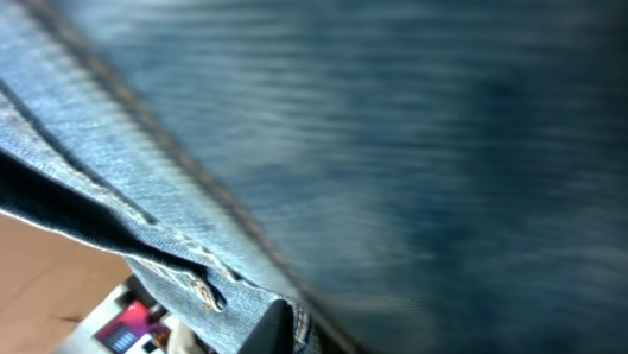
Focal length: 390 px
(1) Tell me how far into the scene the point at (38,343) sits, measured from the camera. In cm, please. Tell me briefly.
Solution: The camera is separated from the point at (38,343) by 83.6 centimetres.
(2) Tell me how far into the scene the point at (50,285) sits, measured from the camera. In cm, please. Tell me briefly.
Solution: The camera is separated from the point at (50,285) by 83.7 centimetres.
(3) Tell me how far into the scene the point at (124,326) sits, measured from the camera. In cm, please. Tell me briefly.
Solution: The camera is separated from the point at (124,326) by 272.3 centimetres.
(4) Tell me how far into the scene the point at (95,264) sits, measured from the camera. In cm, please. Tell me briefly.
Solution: The camera is separated from the point at (95,264) by 89.5 centimetres.
